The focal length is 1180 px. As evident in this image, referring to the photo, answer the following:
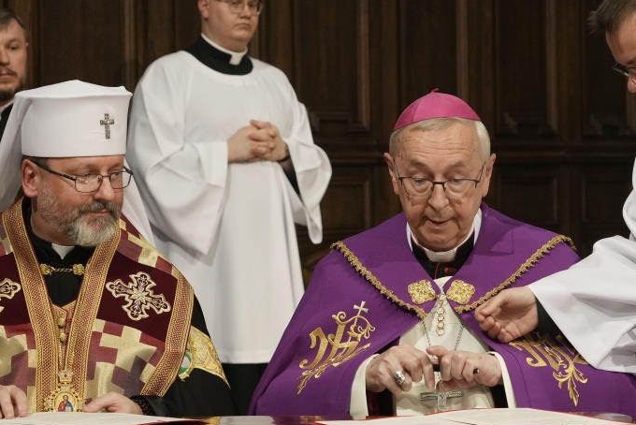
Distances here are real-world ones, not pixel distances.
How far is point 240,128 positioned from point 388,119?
217 cm

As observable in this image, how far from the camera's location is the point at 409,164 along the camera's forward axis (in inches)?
139

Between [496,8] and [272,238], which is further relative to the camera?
[496,8]

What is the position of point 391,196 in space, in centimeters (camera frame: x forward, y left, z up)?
(797, -50, 11)

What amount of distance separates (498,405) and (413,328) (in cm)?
39

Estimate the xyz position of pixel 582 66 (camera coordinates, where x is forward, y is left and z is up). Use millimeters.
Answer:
(9128, -2050, 1129)

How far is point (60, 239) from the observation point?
358 cm

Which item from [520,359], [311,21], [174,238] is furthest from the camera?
[311,21]

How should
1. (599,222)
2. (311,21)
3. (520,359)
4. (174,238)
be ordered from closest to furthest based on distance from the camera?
1. (520,359)
2. (174,238)
3. (311,21)
4. (599,222)

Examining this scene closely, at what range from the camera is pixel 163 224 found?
587 centimetres

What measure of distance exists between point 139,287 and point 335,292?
23.7 inches

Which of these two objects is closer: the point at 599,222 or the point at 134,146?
the point at 134,146

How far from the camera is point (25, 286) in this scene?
11.6ft

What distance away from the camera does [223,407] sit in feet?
11.3

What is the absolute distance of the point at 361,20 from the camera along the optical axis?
26.1 feet

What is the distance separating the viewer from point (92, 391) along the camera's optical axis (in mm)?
3419

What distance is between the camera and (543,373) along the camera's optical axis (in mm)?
3260

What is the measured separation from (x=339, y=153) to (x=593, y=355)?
4454 millimetres

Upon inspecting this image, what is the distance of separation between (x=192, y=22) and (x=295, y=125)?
124cm

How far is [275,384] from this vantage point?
3512mm

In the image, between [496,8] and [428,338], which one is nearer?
[428,338]

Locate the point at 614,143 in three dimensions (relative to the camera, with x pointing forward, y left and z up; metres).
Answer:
(9.23, -2.33, 0.54)

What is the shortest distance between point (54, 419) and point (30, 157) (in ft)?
3.54
